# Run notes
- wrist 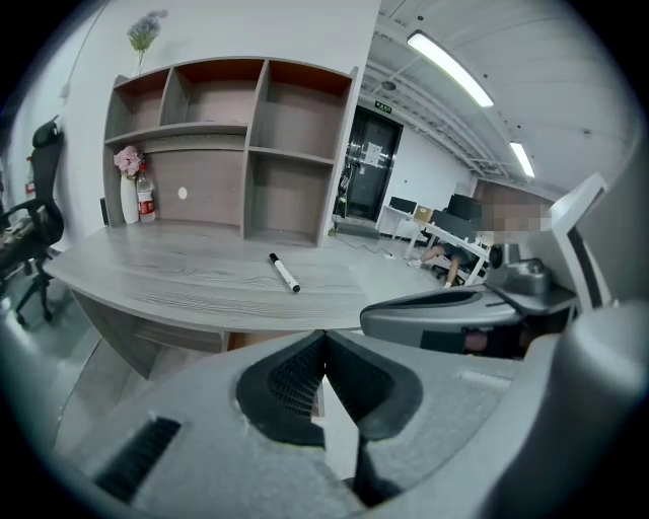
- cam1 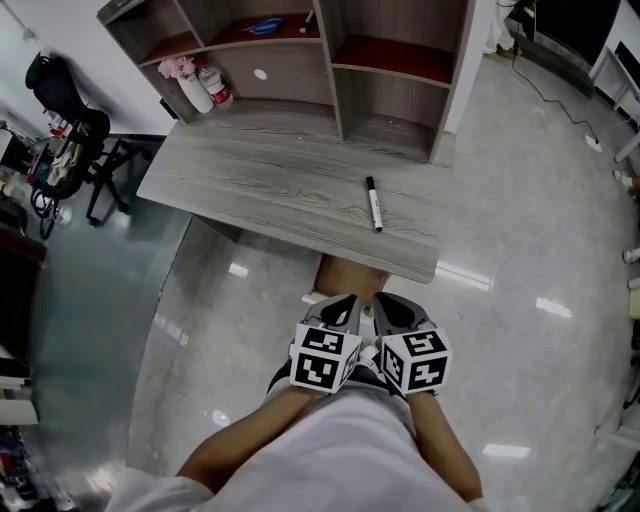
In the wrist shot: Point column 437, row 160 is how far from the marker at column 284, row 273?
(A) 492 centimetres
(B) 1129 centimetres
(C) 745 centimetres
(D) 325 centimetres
(A) 492 centimetres
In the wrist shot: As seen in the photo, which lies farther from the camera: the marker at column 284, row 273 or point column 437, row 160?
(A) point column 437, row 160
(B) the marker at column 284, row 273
(A) point column 437, row 160
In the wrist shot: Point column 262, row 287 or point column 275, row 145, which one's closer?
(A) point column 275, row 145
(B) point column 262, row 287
(B) point column 262, row 287
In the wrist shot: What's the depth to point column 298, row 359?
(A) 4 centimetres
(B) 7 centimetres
(B) 7 centimetres
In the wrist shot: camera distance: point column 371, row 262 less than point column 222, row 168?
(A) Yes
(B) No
(B) No
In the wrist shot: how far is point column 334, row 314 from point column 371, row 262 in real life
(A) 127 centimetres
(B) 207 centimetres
(B) 207 centimetres
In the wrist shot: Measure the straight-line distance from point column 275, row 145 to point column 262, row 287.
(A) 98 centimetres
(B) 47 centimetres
(B) 47 centimetres
